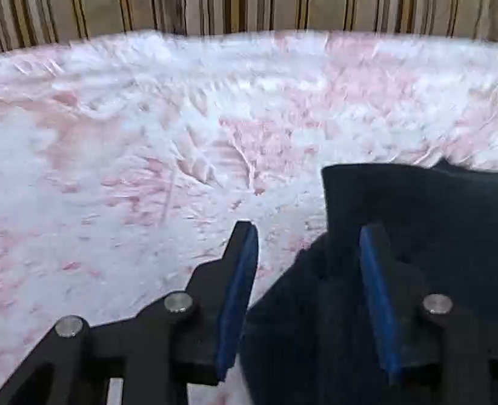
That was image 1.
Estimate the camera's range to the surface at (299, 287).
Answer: Around 5.7 inches
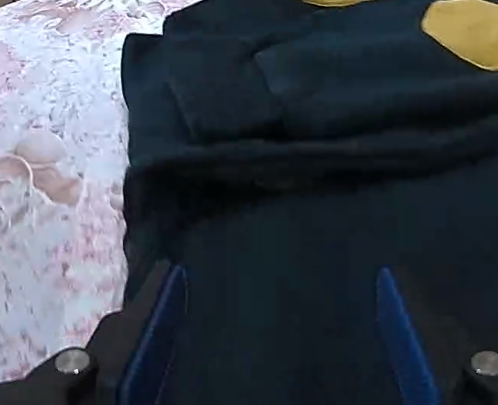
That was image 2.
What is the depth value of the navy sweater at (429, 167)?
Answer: Around 8.4 inches
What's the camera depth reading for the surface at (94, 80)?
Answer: Around 13.0 inches
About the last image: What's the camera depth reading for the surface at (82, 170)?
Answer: Around 10.7 inches
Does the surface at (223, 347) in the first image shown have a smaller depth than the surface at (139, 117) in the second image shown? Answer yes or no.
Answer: Yes
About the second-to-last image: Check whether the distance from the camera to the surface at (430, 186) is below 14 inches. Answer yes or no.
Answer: Yes
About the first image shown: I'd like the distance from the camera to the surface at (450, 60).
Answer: Around 9.6 inches
